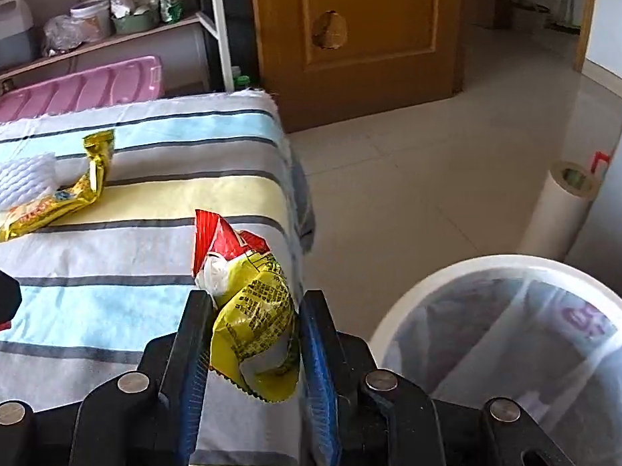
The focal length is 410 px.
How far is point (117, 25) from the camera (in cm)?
111.4
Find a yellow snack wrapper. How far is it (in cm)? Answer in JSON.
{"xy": [256, 330], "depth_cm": 10.2}
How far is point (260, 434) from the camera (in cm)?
16.0
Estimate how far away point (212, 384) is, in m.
0.181
